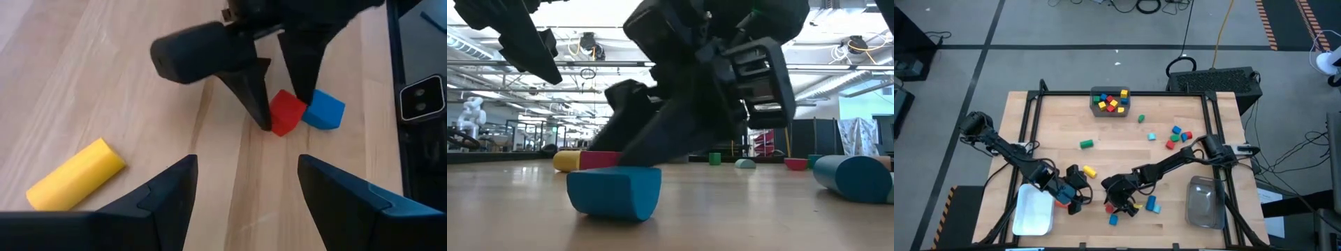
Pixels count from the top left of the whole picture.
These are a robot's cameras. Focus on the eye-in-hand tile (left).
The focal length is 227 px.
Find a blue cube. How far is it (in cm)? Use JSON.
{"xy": [324, 110], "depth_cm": 22.7}
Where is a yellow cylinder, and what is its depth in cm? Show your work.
Location: (73, 173)
Edge pixels: (62, 162), (87, 195)
Span in pixels = √((87 − 62)² + (195 − 162)²) = 41 px
True span ≈ 3.0 cm
Depth = focal length × true span / span in pixels = 227 × 3.0 / 41 = 16.6 cm
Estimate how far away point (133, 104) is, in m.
0.212
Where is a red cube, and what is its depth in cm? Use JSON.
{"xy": [287, 111], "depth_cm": 20.8}
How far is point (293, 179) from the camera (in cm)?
22.0
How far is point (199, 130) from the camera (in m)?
0.217
